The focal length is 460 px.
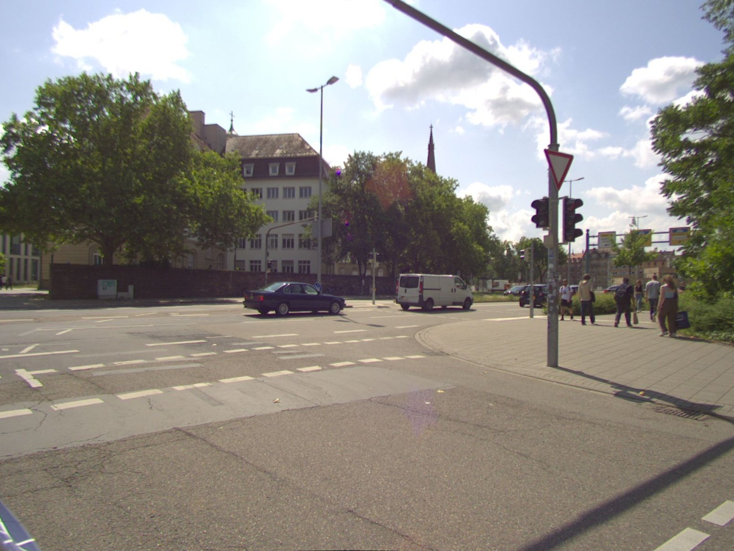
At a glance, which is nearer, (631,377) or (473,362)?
(631,377)

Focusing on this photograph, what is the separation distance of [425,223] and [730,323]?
1921 inches

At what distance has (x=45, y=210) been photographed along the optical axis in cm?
2821

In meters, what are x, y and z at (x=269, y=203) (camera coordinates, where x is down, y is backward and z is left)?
(-9.52, -62.11, 13.38)

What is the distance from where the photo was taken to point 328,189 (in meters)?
63.7

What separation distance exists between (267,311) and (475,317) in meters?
13.0

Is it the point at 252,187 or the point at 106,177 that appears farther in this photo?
the point at 252,187

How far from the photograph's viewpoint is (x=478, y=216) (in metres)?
79.3

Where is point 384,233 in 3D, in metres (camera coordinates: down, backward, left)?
(-4.55, -51.22, -1.96)

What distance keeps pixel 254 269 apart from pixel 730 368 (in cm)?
5738

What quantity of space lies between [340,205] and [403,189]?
9.43 meters

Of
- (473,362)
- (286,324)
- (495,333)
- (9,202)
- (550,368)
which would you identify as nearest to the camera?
(550,368)

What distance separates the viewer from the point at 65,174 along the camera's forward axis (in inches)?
1238

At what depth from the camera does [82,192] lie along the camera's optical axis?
27.6 m

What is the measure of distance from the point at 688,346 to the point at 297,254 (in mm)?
52072

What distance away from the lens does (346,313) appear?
83.7ft

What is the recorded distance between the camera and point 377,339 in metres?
14.5

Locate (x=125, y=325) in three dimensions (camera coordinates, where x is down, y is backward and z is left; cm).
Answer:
(168, -1554, 834)

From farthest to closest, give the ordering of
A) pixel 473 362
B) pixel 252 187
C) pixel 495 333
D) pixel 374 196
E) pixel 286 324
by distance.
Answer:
pixel 252 187, pixel 374 196, pixel 286 324, pixel 495 333, pixel 473 362

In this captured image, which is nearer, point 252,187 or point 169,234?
point 169,234

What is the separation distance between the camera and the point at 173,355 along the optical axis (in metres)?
9.83

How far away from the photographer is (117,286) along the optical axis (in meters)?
32.4

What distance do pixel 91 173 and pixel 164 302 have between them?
1043 cm
